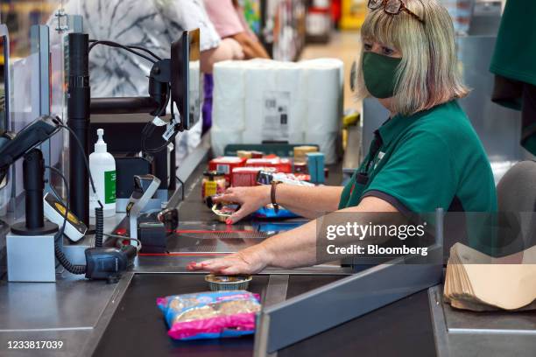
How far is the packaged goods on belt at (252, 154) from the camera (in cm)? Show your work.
Edge pixels: (236, 154), (264, 154)
Physical size ≈ 12.3 cm
Apparent size = 264 − 236 = 28 px
Focal length ≈ 900 px
Depth = focal length × physical size ÷ apparent size = 900 × 12.3 ÷ 28 = 395.4 cm
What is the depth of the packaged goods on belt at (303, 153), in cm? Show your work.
Edge pixels: (293, 150), (318, 150)
Physical size ≈ 11.2 cm
Apparent size = 318 − 293 = 25 px
Depth = focal length × physical size ÷ apparent size = 900 × 11.2 ÷ 25 = 403.2 cm
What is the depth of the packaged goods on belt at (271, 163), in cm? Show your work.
Edge pixels: (246, 160), (292, 166)
Physical size ≈ 19.0 cm
Apparent size = √((292 − 246)² + (166 − 160)²) = 46 px
Depth = focal length × physical size ÷ apparent size = 900 × 19.0 ÷ 46 = 371.7 cm
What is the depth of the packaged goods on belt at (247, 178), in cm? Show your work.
Edge pixels: (232, 170), (263, 169)
Physical size ≈ 12.0 cm
Apparent size = √((263 − 232)² + (170 − 169)²) = 31 px
Depth = focal length × physical size ÷ apparent size = 900 × 12.0 ÷ 31 = 348.4 cm
